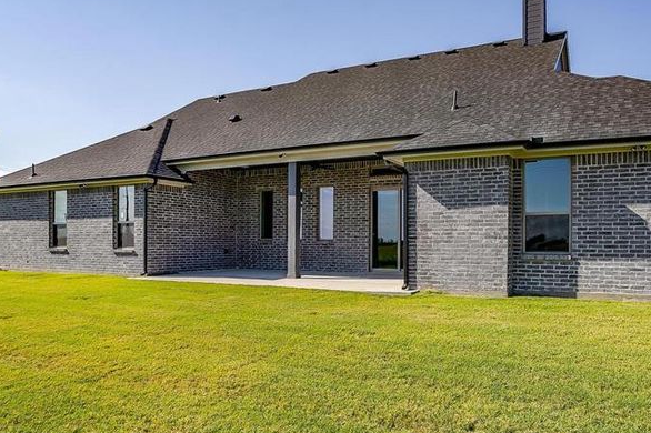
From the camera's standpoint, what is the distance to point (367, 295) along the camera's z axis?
29.3ft

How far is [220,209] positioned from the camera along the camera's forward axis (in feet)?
53.3

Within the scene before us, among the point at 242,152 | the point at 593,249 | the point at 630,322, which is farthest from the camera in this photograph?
the point at 242,152

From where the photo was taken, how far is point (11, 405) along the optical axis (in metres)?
3.90

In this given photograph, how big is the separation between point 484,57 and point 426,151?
21.3ft

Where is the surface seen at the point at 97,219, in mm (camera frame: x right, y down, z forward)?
(-6904, 139, 15157)

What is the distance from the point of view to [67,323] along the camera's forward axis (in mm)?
7101

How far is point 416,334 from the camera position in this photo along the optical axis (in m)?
5.54

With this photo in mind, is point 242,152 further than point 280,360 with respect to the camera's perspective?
Yes

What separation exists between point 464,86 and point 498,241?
227 inches

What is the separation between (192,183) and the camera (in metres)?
14.9

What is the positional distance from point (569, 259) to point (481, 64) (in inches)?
293

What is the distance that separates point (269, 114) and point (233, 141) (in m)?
1.84

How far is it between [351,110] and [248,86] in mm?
7244

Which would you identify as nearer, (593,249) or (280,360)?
(280,360)

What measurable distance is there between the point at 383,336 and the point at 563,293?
469cm

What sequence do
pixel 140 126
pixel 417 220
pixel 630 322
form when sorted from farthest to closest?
pixel 140 126 > pixel 417 220 > pixel 630 322

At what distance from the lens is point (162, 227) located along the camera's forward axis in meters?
14.3

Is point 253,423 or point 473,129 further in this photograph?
point 473,129

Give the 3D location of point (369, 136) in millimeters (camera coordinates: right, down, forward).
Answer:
(1095, -1915, 11039)

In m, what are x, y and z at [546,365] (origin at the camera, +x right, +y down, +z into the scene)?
(2.14, 1.45, 4.09)

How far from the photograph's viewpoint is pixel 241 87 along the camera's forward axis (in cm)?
1918

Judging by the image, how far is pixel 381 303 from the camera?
7945 millimetres
